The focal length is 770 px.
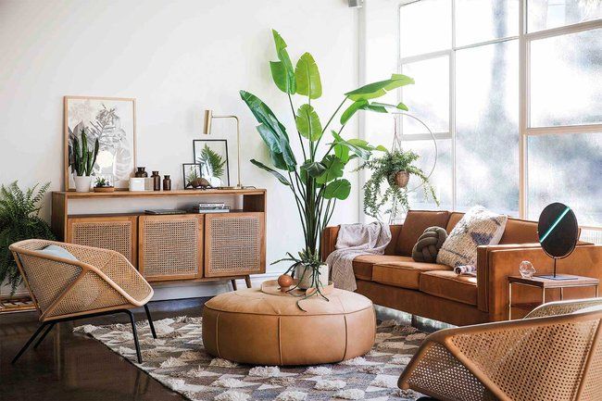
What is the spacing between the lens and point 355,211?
8.04 meters

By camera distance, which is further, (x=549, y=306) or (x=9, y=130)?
(x=9, y=130)

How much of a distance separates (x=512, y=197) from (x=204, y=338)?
10.6ft

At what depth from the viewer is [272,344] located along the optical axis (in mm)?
4355

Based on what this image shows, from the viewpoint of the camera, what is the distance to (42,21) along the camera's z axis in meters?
6.51

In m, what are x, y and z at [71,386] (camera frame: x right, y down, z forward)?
(-1.22, 0.99, 4.08)

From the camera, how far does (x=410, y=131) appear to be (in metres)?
7.82

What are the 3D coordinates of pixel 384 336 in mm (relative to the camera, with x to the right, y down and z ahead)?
(576, 936, 5277)

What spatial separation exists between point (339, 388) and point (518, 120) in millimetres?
3481

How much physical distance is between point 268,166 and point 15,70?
2.44 meters

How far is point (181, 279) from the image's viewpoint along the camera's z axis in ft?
21.8

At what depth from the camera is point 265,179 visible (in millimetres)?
7523

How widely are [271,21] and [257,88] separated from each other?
2.25 feet

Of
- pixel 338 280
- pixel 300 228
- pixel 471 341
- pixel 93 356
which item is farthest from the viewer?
pixel 300 228

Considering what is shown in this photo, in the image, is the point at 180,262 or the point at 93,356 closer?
the point at 93,356

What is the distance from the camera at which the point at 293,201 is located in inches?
300

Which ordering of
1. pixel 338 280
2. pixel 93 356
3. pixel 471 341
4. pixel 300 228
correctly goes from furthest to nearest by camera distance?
pixel 300 228 → pixel 338 280 → pixel 93 356 → pixel 471 341

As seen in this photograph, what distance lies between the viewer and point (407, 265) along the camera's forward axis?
5.70 m

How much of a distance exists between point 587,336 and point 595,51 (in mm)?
3826

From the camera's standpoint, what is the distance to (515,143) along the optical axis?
261 inches

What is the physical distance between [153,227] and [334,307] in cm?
250

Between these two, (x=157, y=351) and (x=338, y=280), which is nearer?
(x=157, y=351)

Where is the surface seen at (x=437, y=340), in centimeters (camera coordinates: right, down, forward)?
(45, 46, 251)
